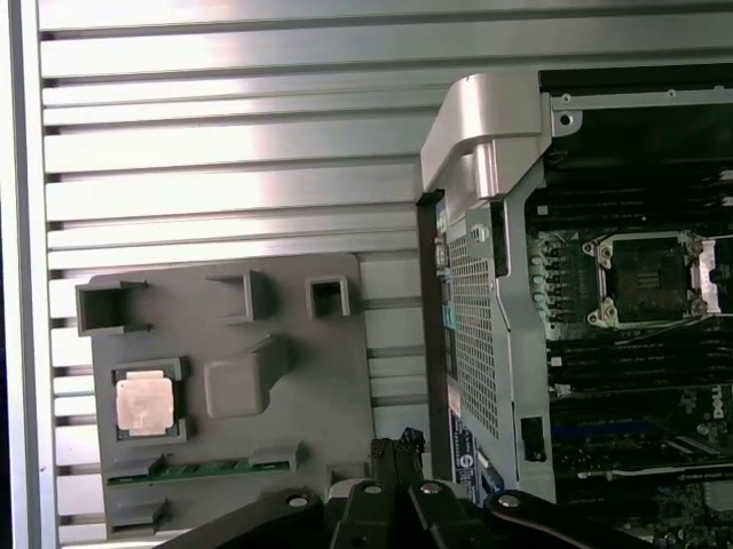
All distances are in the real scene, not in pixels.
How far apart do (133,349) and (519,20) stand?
0.418 meters

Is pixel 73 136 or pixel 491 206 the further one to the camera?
pixel 73 136

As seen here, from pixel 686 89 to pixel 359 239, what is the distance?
23.2 centimetres

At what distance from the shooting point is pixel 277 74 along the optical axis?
375 millimetres

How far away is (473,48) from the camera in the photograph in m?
0.377

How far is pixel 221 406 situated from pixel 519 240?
0.167 m

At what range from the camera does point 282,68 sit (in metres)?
0.375

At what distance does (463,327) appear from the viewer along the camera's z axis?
293 mm

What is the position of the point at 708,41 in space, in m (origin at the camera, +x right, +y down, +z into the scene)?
(0.288, -0.201, 0.377)

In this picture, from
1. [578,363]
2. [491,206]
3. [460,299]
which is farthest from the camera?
[578,363]

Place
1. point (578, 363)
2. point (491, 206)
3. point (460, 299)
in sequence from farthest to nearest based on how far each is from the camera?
1. point (578, 363)
2. point (460, 299)
3. point (491, 206)

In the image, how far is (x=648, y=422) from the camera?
353 millimetres

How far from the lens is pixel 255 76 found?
37.5 cm

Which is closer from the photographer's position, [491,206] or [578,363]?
[491,206]

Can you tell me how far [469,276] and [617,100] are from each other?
11.6 cm

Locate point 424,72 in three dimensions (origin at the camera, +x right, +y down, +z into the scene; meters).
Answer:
(0.049, -0.174, 0.376)

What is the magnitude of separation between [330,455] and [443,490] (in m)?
0.262

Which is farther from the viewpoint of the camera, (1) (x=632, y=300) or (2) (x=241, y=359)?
(1) (x=632, y=300)

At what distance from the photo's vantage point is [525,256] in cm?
22.0

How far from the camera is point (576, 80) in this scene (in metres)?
0.207

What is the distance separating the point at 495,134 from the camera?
207 millimetres

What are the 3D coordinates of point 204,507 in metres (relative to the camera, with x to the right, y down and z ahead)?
(-0.128, 0.180, 0.357)

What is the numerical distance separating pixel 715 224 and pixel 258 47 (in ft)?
1.310
